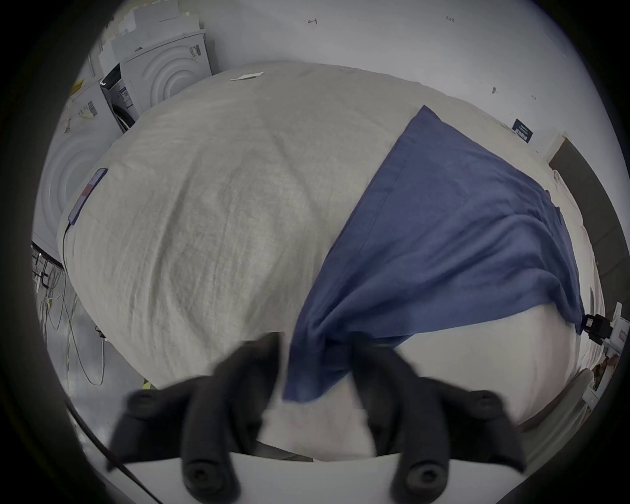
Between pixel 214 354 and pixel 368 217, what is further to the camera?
pixel 368 217

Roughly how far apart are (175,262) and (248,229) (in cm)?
7.9

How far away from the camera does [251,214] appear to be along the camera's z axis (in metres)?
0.163

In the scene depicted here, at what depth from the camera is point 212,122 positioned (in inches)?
9.77

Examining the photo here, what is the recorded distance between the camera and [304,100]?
275 millimetres

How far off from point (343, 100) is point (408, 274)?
0.336m

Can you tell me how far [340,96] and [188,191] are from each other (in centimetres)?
33.4

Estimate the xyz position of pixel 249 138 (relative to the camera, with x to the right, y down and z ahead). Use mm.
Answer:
(-91, -157, 216)

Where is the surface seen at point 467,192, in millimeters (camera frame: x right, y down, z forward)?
(225, -90, 207)

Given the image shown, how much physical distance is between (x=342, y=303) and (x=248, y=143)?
228 mm

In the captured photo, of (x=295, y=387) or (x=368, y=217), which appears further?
(x=368, y=217)

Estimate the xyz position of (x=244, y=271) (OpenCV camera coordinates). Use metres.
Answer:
(-0.057, 0.015, 0.141)

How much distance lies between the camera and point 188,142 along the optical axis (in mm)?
224

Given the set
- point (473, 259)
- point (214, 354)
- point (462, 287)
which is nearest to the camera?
point (214, 354)

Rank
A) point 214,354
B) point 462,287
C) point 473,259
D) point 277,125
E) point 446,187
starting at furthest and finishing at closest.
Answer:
point 277,125, point 446,187, point 473,259, point 462,287, point 214,354

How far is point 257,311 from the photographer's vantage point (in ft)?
0.419

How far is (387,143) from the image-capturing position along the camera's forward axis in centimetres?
21.7

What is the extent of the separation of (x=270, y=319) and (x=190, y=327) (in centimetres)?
6.9

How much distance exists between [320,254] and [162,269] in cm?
14.9

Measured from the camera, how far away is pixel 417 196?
19.8cm

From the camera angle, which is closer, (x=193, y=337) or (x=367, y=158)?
(x=193, y=337)

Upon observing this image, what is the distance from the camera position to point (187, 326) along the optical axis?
4.68 inches

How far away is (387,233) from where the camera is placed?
6.94 inches
